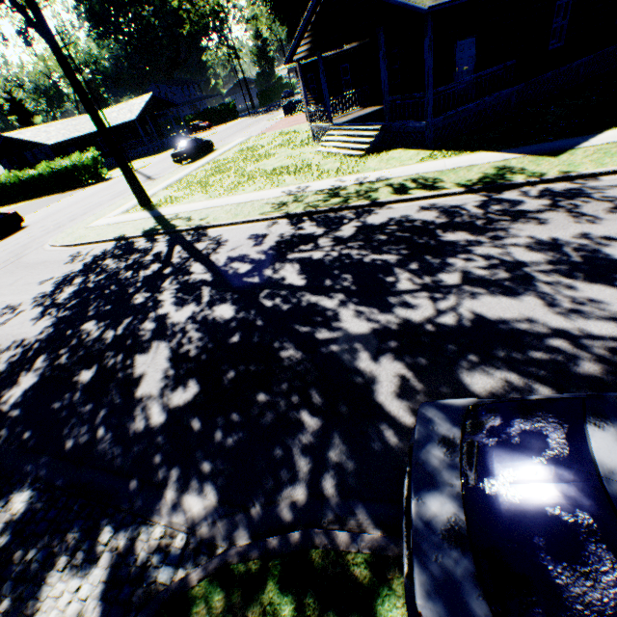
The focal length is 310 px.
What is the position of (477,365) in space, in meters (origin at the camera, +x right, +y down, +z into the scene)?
(2.43, 0.82, 4.42)

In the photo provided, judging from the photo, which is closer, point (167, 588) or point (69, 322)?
point (167, 588)

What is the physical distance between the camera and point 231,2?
184 ft

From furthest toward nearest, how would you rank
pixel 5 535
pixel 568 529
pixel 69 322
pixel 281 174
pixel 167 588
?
pixel 281 174
pixel 69 322
pixel 5 535
pixel 167 588
pixel 568 529

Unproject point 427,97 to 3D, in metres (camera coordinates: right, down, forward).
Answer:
(4.62, -8.18, 11.98)

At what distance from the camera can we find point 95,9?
228ft

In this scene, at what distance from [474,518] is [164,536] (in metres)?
3.46

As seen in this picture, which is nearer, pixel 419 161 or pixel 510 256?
pixel 510 256

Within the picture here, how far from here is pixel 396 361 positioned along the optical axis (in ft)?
15.9

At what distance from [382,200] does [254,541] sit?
9.28 meters

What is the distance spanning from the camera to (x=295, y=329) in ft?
19.7

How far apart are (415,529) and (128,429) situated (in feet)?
15.5

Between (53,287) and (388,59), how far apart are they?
2129 cm

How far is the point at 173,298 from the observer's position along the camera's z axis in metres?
8.28

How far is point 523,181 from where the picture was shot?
27.5ft

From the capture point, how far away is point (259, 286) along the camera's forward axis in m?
7.63

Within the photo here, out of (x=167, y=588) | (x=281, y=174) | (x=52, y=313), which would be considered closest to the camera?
(x=167, y=588)

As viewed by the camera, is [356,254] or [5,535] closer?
[5,535]

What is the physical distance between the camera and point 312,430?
4.24m

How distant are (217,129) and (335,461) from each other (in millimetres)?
56657

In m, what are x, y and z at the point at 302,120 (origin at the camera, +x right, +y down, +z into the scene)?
(-0.66, -19.74, 32.31)

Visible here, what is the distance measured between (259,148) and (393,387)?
80.5 ft

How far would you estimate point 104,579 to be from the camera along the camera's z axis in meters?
3.42
